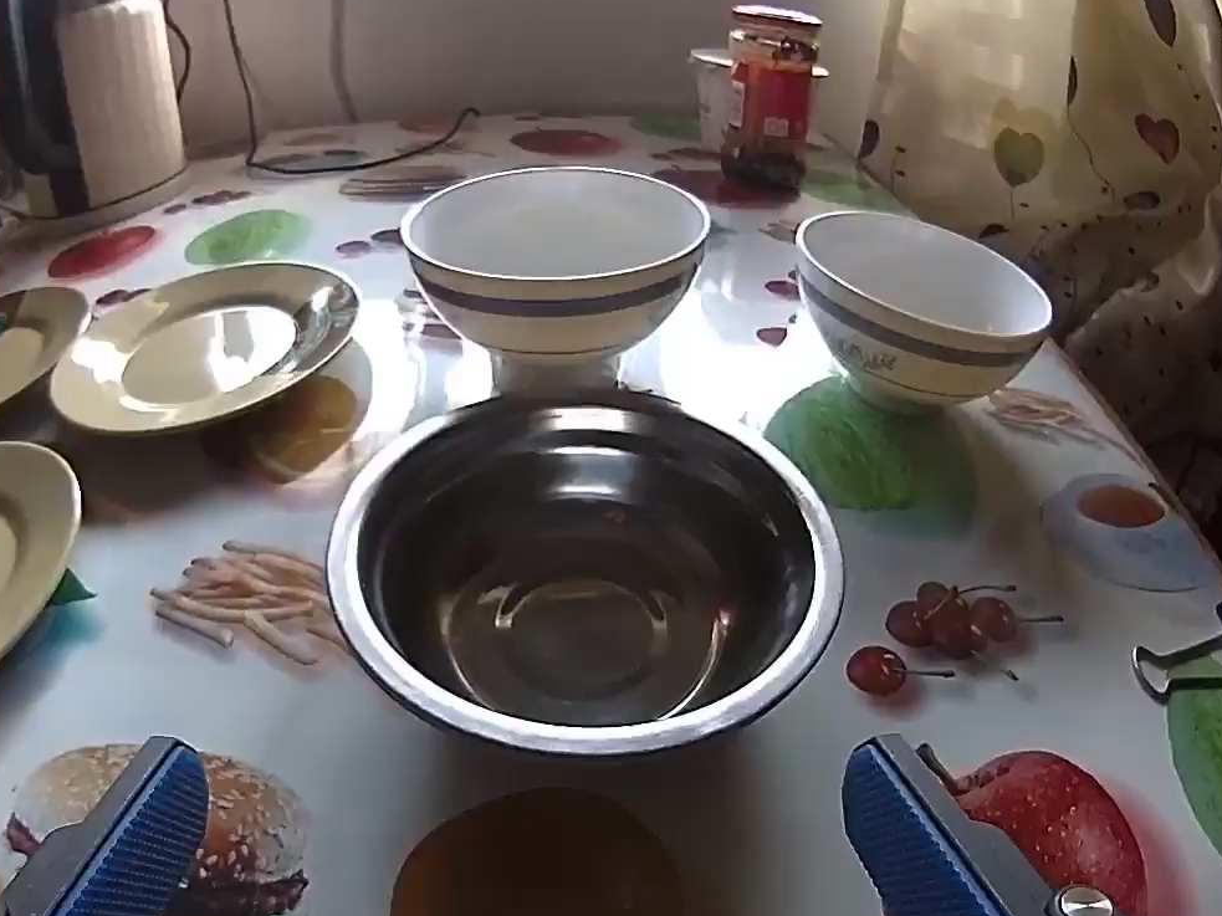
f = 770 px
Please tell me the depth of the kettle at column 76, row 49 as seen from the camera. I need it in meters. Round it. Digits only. 0.41
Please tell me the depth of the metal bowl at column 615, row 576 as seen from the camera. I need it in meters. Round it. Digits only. 0.22
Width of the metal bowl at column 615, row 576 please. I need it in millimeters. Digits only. 125
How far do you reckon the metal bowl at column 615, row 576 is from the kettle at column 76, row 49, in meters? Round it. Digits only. 0.54
